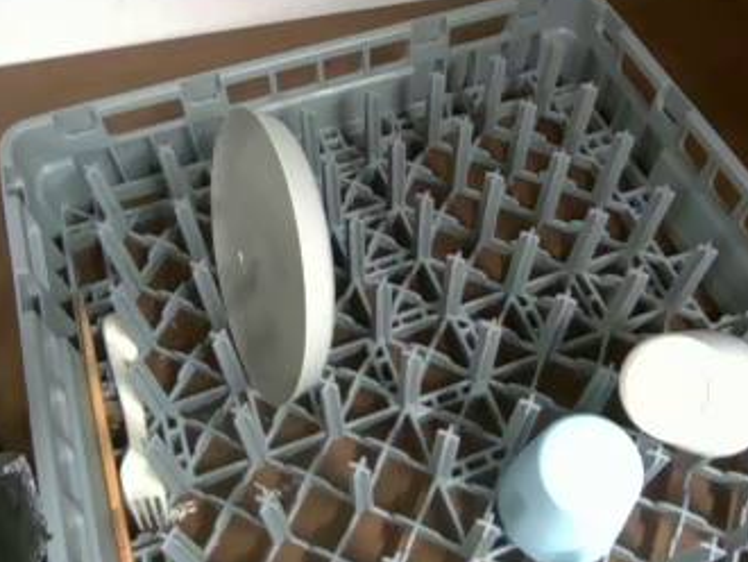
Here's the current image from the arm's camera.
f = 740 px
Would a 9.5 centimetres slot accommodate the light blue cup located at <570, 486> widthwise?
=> Yes
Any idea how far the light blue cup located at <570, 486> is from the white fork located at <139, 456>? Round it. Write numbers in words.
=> Twenty-seven centimetres
